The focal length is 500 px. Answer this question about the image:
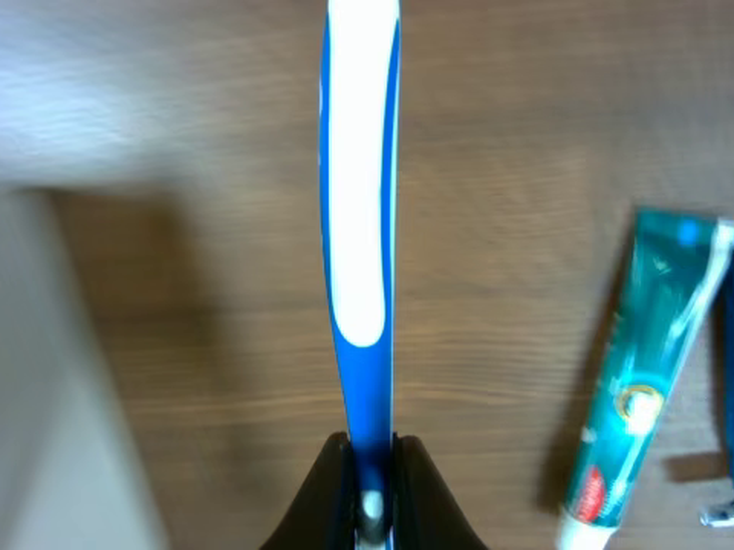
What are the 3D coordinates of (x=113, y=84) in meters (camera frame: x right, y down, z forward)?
(-0.084, -0.064, 0.167)

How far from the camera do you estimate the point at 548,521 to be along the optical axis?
0.702 feet

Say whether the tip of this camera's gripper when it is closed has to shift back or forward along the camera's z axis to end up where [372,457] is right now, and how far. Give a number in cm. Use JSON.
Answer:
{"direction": "back", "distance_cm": 1.7}

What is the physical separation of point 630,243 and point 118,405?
0.21 metres

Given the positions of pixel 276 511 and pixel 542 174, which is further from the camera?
pixel 276 511

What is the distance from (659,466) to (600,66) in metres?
0.16

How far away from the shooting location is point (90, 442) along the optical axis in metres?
0.21

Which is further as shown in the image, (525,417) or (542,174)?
(525,417)

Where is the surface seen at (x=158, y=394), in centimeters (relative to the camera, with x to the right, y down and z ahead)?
(-8.7, 5.0, 20.9)

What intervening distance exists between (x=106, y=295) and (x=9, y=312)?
0.03m

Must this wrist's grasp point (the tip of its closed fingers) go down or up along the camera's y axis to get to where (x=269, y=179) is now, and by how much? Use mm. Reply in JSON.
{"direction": "up", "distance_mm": 68}

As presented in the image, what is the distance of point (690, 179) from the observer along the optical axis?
159 millimetres

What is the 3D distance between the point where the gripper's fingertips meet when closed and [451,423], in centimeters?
11.4

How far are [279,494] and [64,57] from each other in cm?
18.9

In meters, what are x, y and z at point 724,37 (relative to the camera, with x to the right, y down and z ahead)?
(0.108, -0.072, 0.145)

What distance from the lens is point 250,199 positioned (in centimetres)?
17.6

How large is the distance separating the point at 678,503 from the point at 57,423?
0.26m

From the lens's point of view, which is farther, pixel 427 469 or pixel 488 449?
pixel 488 449

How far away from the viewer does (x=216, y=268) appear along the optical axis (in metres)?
0.19

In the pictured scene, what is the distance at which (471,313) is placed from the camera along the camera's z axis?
0.18m

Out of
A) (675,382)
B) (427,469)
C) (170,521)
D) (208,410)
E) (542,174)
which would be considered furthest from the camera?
(170,521)

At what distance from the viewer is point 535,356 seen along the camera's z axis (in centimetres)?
18.7

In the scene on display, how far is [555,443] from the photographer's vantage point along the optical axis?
199 mm

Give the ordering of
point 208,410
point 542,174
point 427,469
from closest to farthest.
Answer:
1. point 427,469
2. point 542,174
3. point 208,410

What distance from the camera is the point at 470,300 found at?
0.596ft

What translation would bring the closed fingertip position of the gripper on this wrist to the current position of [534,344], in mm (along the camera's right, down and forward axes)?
(60, -8, 90)
